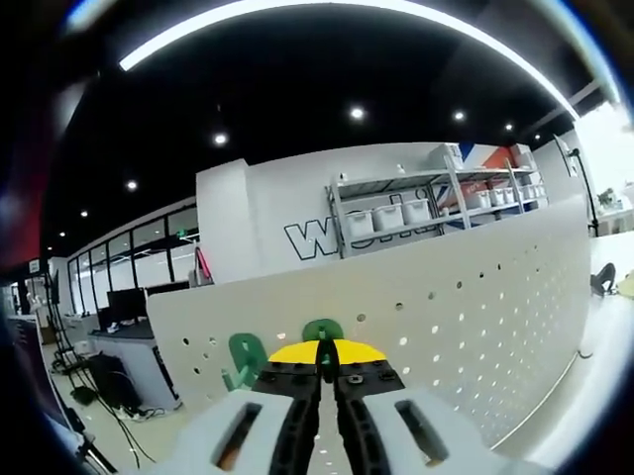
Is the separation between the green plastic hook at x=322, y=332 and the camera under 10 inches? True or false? true
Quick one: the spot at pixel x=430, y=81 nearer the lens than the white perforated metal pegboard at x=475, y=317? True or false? false
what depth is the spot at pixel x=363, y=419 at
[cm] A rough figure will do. 4 centimetres
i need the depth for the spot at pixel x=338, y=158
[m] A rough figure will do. 2.70 metres
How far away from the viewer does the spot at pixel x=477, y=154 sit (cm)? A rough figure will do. 285 centimetres
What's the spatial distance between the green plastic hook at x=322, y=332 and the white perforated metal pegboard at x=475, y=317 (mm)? 123 millimetres
